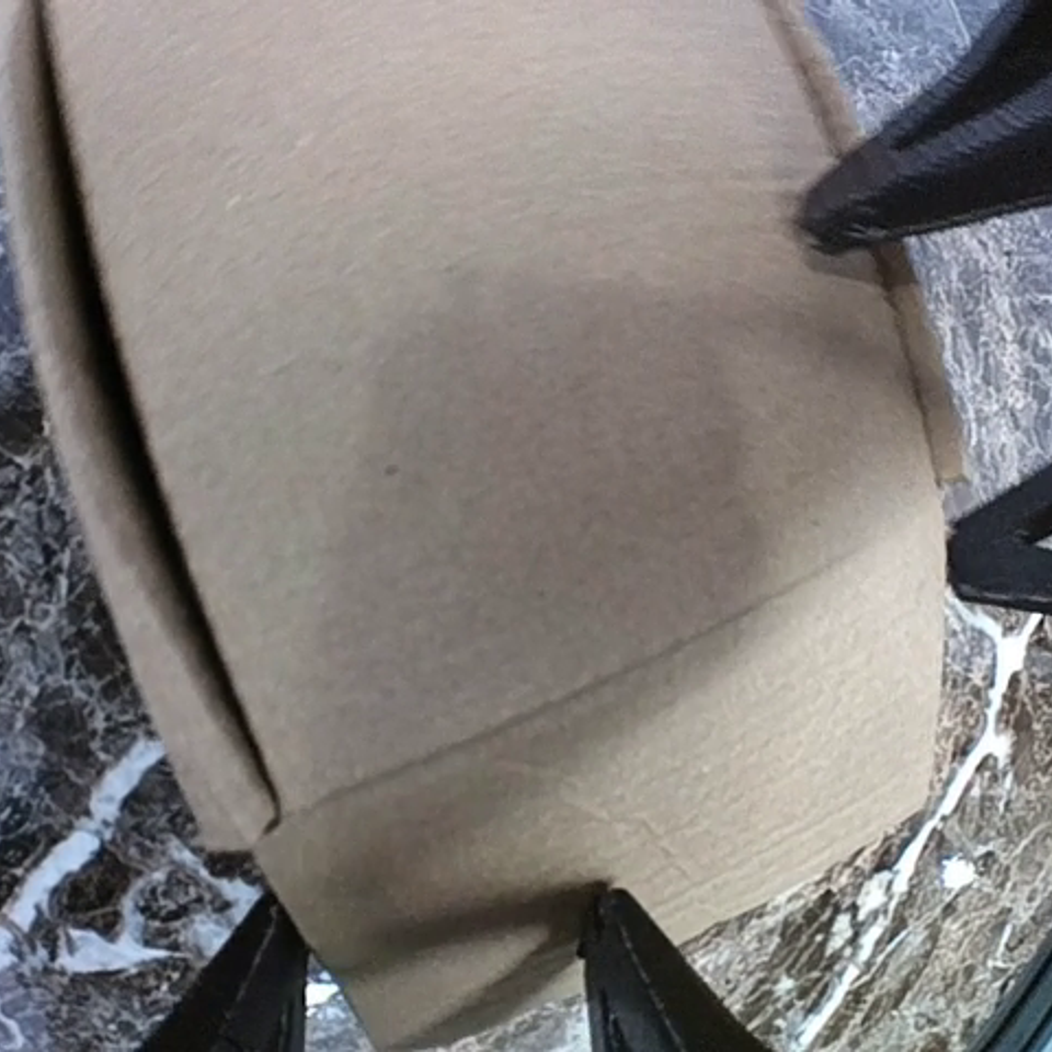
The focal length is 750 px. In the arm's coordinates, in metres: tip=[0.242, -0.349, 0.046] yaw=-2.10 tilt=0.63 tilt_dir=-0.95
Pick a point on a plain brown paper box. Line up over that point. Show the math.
Plain brown paper box: pixel (505, 481)
Going straight down, the gripper lands at: (453, 927)
Offset right in the image ≈ -0.002 m
Offset up in the image ≈ 0.055 m
Image right, in the arm's axes = (cos(yaw), sin(yaw)) = (cos(-2.10), sin(-2.10)) = (-0.505, -0.863)
Image up, in the arm's axes = (-sin(yaw), cos(yaw)) = (0.863, -0.505)
Move = offset right × image right + offset up × image up = -0.002 × (-0.505, -0.863) + 0.055 × (0.863, -0.505) = (0.048, -0.026) m
New position = tip + move = (0.242, -0.349) + (0.048, -0.026) = (0.290, -0.375) m
Distance to move = √(0.048² + (-0.026)²) = 0.055 m
Lined up already (within 0.02 m)? 0.055 ≥ 0.02, so no
